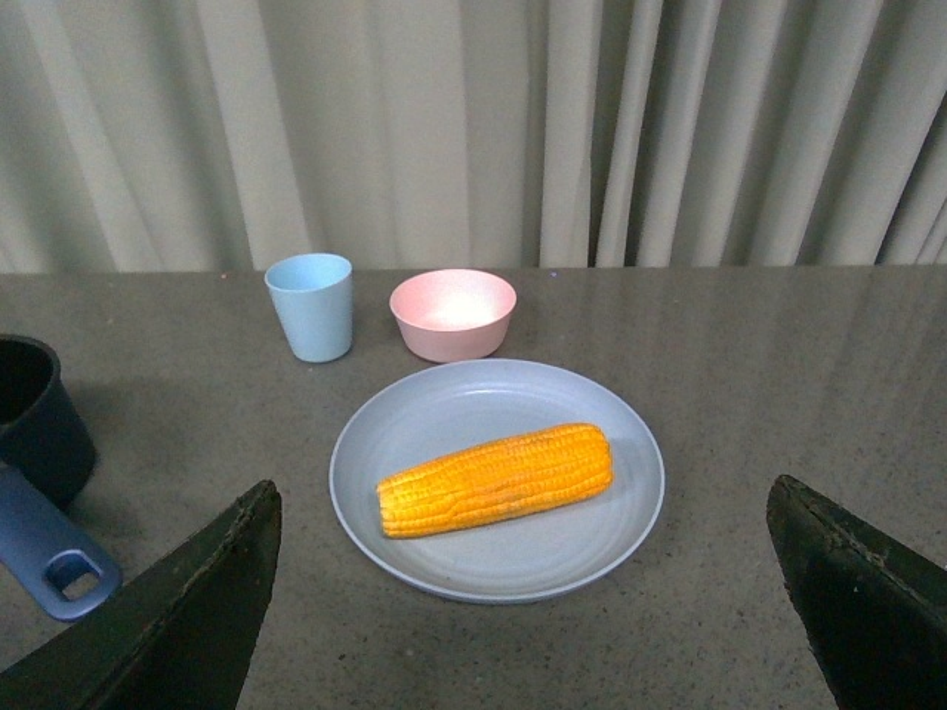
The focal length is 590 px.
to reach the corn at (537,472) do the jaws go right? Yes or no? Yes
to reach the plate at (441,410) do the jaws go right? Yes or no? No
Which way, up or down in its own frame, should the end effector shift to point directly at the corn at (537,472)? down
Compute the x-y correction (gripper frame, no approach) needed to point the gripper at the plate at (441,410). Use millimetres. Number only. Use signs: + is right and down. [-35, 202]
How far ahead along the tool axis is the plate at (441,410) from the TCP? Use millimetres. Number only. 316
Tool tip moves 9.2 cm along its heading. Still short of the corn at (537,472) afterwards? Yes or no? Yes
